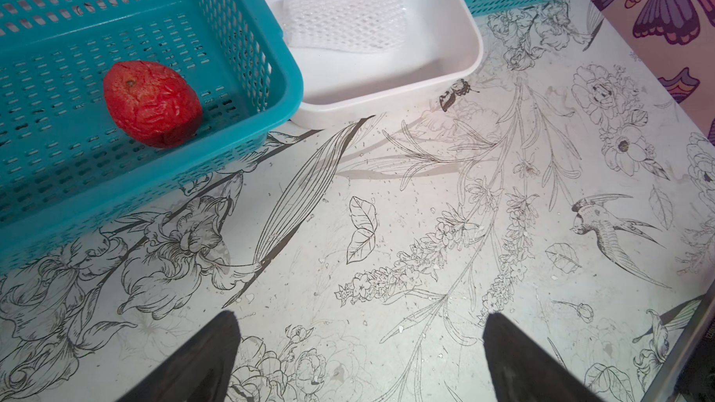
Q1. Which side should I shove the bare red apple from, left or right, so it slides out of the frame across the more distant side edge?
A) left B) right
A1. A

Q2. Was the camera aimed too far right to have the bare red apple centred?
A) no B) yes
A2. B

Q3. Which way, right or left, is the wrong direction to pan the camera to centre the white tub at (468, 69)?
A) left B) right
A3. A

